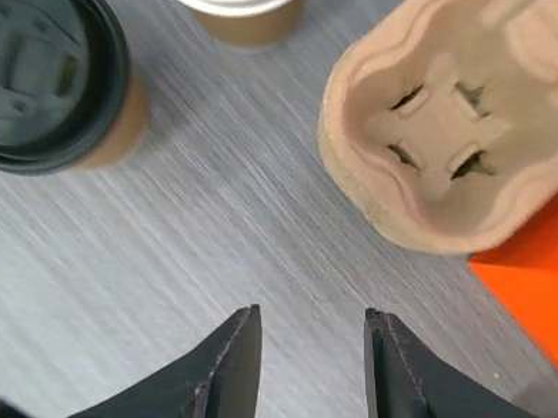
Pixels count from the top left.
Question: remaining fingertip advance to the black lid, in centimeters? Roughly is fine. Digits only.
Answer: 13

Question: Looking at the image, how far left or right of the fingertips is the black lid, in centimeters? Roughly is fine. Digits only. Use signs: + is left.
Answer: 12

